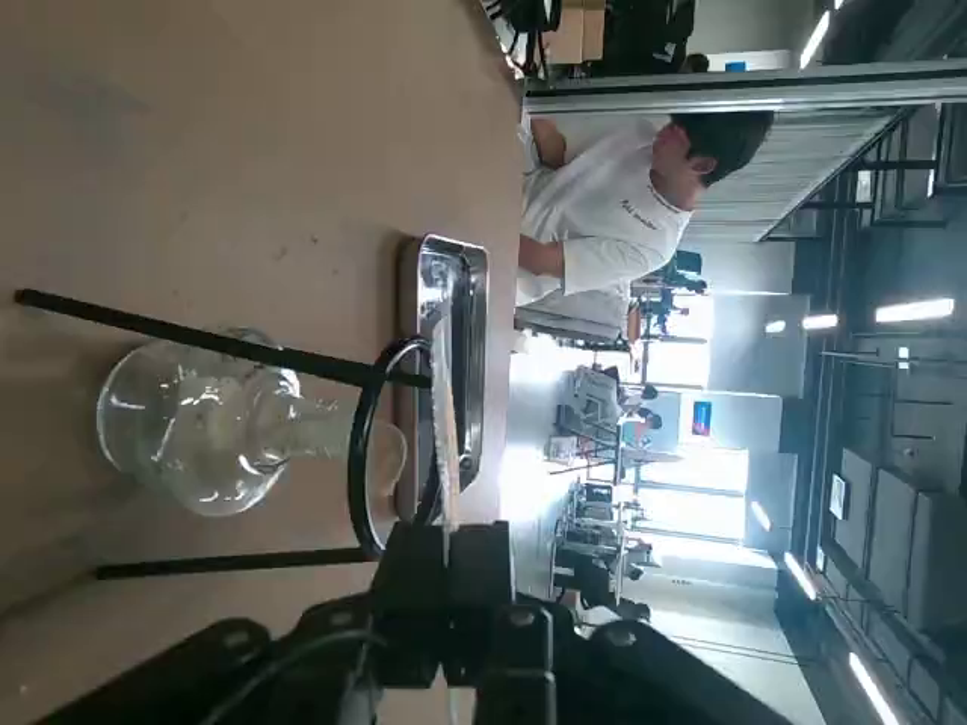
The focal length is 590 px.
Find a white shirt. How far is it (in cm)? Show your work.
Position in the image: (596, 204)
Endpoints: (594, 141), (605, 287)
Size in the image = √((605 − 594)² + (287 − 141)²) = 146 px
Physical size ≈ 39.3 cm
Depth = focal length × physical size ÷ size in the image = 590 × 39.3 ÷ 146 = 158.8 cm
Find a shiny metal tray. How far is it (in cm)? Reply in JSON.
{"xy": [441, 272], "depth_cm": 58.4}
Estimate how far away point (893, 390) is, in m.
4.969
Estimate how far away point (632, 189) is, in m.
1.439
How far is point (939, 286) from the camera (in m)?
4.415
